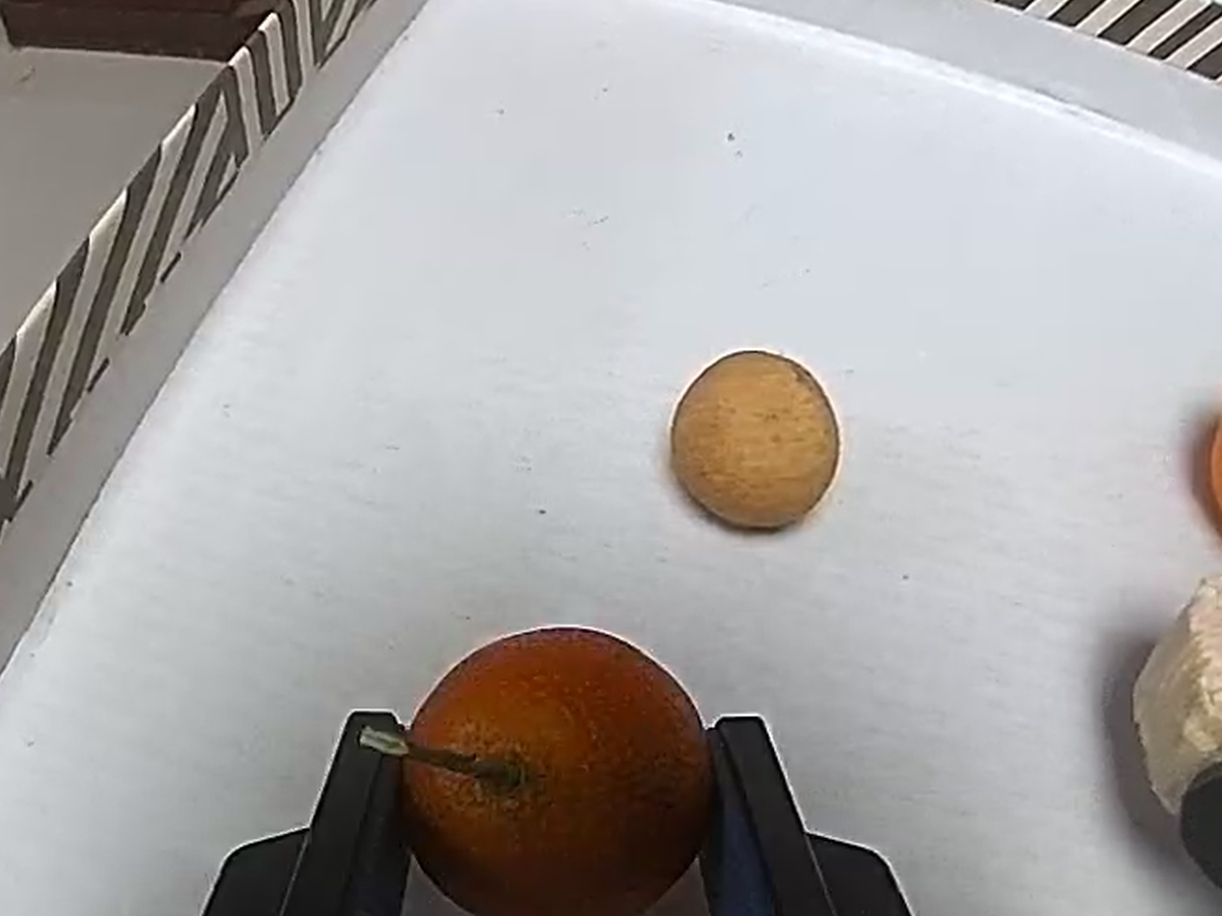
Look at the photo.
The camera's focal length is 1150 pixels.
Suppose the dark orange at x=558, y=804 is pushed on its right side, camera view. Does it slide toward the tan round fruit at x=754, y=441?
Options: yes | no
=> no
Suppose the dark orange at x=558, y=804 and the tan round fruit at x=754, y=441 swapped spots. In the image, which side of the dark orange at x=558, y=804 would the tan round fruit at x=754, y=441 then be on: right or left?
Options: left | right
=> left
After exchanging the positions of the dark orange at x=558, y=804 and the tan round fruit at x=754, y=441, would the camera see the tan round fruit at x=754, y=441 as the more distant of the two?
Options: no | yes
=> no
